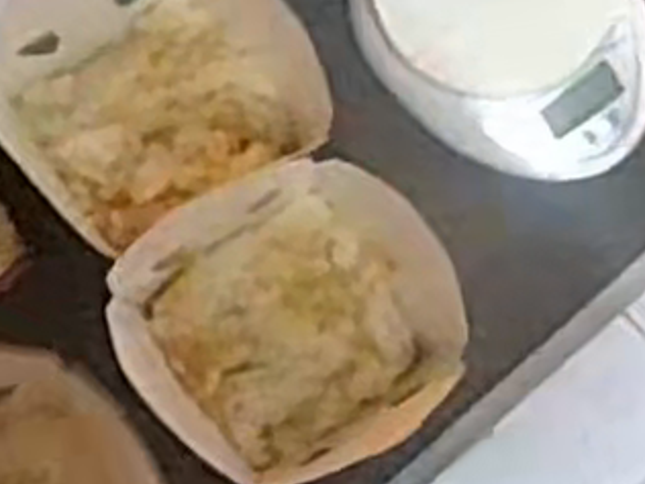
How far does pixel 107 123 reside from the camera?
2.163 ft

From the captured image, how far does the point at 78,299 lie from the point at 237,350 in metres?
0.089

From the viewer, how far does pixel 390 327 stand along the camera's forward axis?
0.656m

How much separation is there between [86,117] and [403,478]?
0.214 m

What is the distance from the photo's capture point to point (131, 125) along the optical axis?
2.160 feet

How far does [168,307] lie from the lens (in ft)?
2.121

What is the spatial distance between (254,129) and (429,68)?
85 mm

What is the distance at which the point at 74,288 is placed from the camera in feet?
1.943

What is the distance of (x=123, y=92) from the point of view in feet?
2.172

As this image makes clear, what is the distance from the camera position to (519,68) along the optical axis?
684 mm

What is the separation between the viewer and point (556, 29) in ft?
2.253

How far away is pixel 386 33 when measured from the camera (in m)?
0.676

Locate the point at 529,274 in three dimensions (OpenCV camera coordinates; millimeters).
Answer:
(110, 17, 798)

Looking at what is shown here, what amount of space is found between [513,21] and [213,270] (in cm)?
17.8

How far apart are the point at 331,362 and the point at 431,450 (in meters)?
0.066

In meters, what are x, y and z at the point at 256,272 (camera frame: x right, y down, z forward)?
(-0.029, 0.013, 0.652)

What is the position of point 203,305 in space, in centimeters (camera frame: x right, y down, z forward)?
(-5.2, 2.8, 65.1)

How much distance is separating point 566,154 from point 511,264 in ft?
0.409
